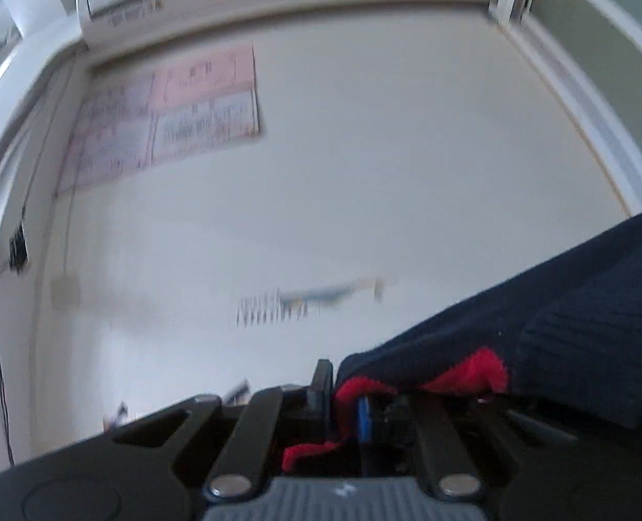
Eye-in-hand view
What's the distance from my viewpoint to point column 359, row 251, in centimeters?
It's about 61.4 cm away.
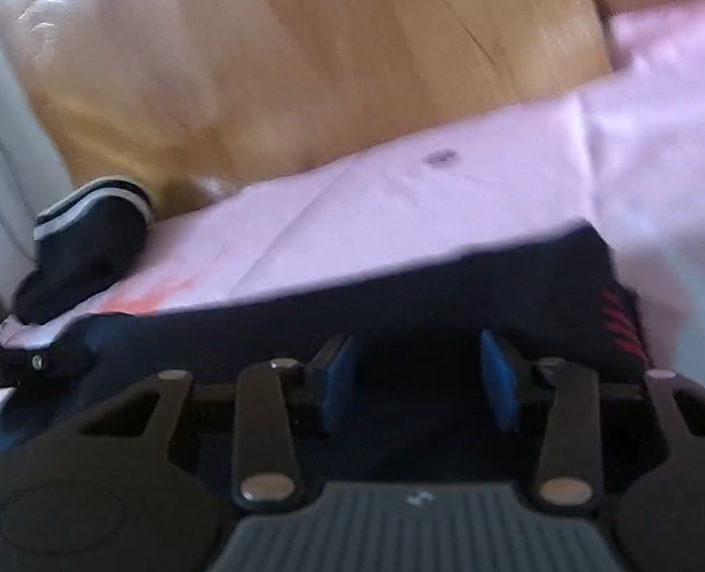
What's the distance from my viewpoint to point column 55, row 67, in centimeters?
It's about 52.8 cm away.
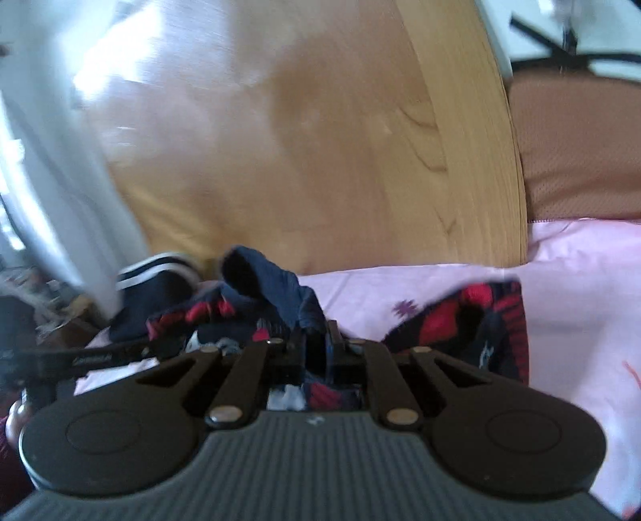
What's the distance from my viewpoint to point column 504, row 81, in centimeters?
It's about 20.9 cm away.
